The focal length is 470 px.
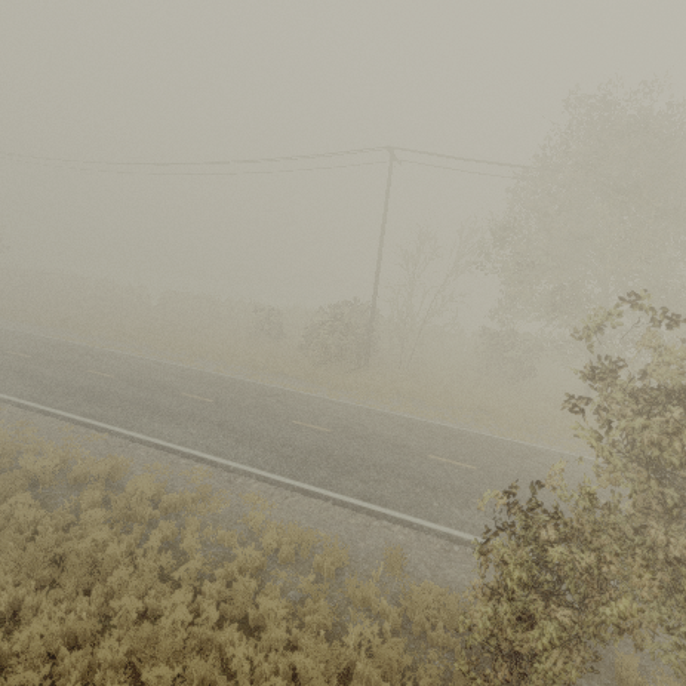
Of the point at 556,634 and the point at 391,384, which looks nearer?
the point at 556,634

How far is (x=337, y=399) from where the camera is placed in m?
21.0

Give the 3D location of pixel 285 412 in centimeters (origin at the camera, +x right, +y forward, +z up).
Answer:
(-214, 1828, -255)

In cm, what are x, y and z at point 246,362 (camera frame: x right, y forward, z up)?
(-512, 2587, -94)

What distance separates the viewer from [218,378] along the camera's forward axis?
72.0ft

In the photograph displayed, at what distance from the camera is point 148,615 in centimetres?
907

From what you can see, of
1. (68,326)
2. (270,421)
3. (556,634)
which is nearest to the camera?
(556,634)

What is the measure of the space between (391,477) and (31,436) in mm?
10780

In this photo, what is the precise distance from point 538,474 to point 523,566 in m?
9.64

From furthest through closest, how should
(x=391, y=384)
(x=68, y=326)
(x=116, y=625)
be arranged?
(x=68, y=326) > (x=391, y=384) > (x=116, y=625)

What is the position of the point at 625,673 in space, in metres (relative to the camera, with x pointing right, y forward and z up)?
(4.60, 8.10, -5.31)

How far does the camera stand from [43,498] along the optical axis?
12051 millimetres

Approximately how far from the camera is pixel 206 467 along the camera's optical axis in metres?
14.1

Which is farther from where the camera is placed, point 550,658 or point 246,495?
point 246,495

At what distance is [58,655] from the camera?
791 centimetres

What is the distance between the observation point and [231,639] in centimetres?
837

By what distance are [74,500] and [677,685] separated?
12.6 m

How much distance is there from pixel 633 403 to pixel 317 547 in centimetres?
718

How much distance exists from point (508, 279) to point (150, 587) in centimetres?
1756

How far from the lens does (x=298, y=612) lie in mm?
9161
